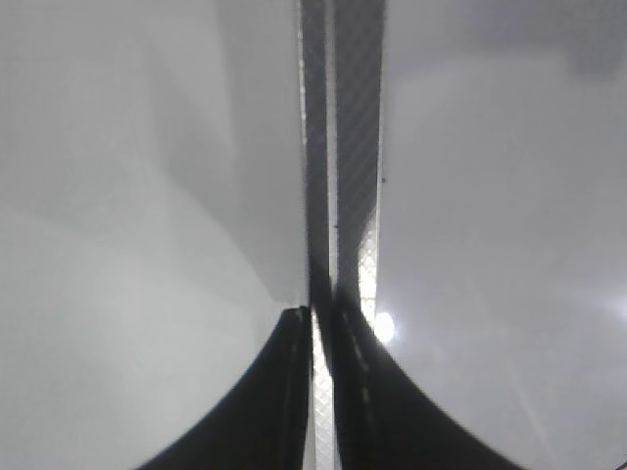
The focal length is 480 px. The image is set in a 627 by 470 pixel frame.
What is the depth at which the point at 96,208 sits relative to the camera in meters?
0.130

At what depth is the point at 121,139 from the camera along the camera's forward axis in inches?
4.82

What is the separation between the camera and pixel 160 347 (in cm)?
15.2

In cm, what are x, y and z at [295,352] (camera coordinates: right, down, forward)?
(-0.4, 2.6, 9.4)

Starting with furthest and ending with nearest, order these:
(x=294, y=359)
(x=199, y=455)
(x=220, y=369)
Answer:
1. (x=220, y=369)
2. (x=294, y=359)
3. (x=199, y=455)

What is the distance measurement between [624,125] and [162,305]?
134mm

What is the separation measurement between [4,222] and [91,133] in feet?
0.132

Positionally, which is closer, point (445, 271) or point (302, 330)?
point (302, 330)

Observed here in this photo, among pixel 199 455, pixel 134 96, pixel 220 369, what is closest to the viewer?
pixel 199 455

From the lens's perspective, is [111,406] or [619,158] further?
[111,406]

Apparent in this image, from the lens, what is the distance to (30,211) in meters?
0.131

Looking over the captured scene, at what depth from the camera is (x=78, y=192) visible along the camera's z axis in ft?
0.421

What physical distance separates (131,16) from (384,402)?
97 mm

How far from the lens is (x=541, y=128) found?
121mm

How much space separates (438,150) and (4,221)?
119mm

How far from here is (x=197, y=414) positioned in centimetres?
16.5

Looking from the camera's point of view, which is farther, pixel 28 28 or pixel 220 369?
pixel 220 369

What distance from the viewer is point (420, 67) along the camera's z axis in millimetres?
113

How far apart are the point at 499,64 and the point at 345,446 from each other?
3.57 inches

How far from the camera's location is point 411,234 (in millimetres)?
132

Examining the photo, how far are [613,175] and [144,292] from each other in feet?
0.436

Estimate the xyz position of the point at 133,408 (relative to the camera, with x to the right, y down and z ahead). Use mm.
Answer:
(-60, 64, 164)

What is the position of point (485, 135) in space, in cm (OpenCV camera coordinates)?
(4.3, -2.1, 12.1)
